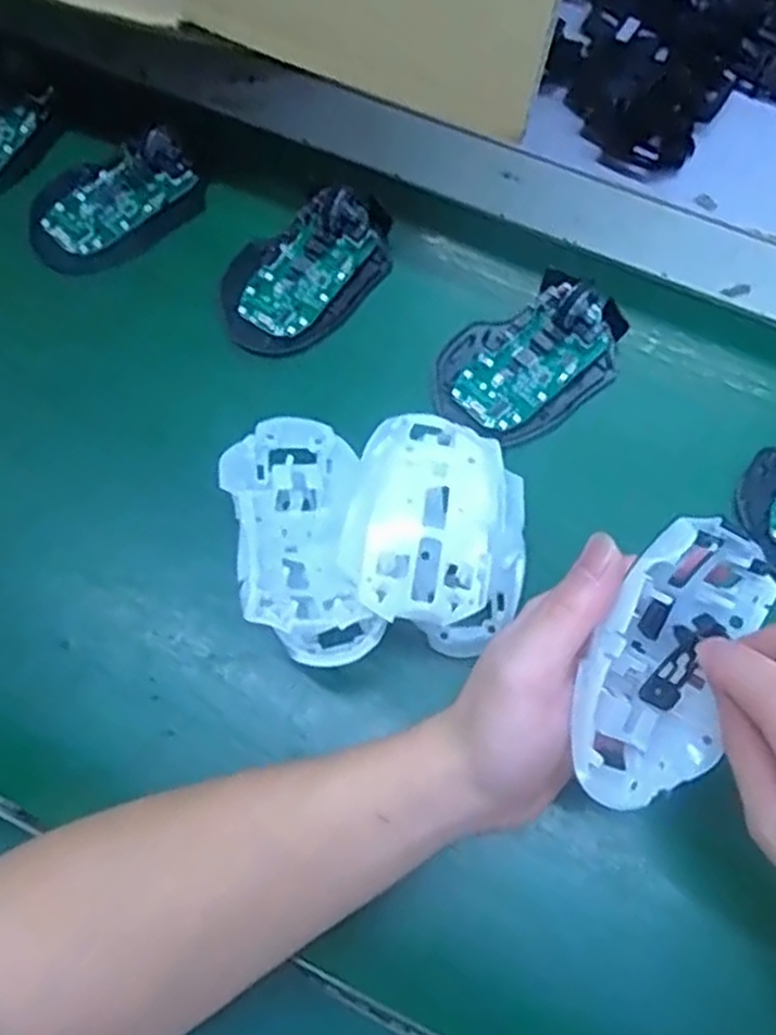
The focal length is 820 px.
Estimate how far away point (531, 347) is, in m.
0.440
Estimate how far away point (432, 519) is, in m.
0.350
